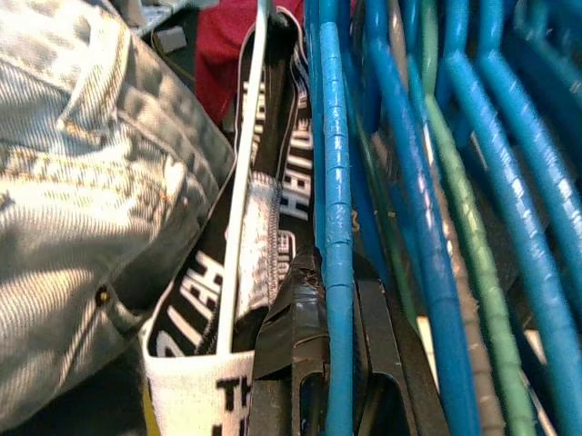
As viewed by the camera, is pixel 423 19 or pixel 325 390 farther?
pixel 423 19

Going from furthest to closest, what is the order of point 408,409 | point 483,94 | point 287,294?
1. point 483,94
2. point 287,294
3. point 408,409

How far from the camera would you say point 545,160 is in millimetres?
101

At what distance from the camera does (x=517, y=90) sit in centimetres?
11.7

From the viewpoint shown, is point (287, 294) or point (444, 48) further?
point (444, 48)

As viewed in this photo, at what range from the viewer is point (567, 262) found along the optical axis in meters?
0.088

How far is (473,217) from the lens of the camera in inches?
4.00

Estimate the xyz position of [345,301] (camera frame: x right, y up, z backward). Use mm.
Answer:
(10, -17, -72)

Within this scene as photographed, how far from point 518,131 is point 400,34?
5.2cm

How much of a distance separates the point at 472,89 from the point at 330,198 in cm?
7.1

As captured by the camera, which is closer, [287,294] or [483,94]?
[287,294]

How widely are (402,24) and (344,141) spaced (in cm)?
5.6

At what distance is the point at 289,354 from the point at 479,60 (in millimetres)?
120

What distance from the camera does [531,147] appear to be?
10.4 cm

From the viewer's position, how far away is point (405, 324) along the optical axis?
0.235 feet

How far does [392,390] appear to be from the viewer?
6.2 centimetres

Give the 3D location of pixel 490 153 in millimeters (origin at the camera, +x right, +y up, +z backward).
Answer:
(60, 18, -110)

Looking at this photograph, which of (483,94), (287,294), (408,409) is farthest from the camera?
(483,94)

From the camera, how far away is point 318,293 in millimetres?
79

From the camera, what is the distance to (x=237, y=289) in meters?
0.121

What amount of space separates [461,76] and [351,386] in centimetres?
11.0

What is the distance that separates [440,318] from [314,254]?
0.038 meters

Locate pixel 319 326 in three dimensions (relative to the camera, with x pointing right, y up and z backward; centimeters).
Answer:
(0.5, -2.2, -7.0)
